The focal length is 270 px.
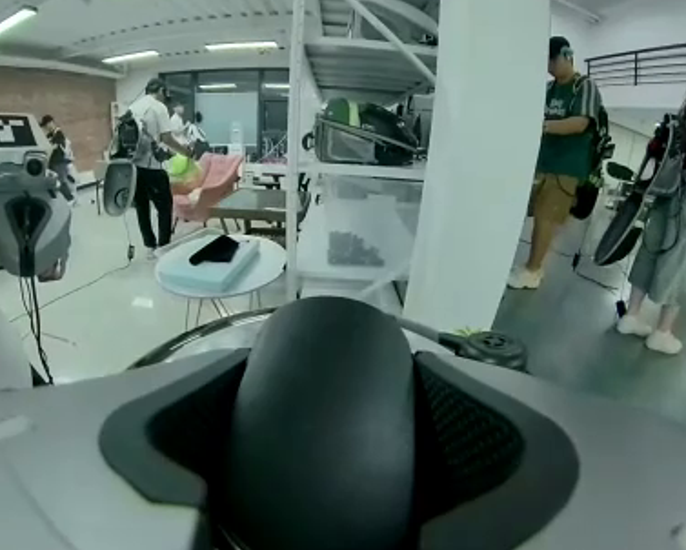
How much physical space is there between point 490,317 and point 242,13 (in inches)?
187.03

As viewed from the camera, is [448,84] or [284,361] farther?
[448,84]

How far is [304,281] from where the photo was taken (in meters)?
1.14

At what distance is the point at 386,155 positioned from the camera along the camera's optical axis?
920 millimetres

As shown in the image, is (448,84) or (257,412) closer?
(257,412)

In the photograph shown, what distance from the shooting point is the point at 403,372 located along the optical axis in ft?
0.35

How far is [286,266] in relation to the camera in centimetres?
103.4

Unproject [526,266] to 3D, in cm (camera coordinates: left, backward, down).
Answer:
(-126.6, -171.3, -1.7)

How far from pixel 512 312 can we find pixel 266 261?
4.626 ft

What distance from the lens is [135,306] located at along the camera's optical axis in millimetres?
1686

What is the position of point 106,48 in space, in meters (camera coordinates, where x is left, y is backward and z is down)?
(4.377, -2.929, -3.883)

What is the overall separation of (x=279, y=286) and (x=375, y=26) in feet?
5.92

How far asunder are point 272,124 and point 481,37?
5563 millimetres

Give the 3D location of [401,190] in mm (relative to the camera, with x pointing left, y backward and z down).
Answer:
(-221, -983, -313)

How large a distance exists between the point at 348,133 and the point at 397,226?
1.337 ft

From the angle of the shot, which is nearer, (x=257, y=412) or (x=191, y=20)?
(x=257, y=412)

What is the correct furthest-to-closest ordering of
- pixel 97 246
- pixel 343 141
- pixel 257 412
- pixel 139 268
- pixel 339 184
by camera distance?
pixel 97 246
pixel 139 268
pixel 339 184
pixel 343 141
pixel 257 412

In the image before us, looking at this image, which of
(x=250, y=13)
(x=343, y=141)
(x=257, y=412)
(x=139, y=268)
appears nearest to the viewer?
(x=257, y=412)

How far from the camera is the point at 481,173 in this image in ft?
2.14

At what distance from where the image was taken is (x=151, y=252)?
2352 mm

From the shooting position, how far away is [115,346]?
1.36 metres

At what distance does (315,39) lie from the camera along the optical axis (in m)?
0.67

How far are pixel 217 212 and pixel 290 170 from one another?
3.238ft
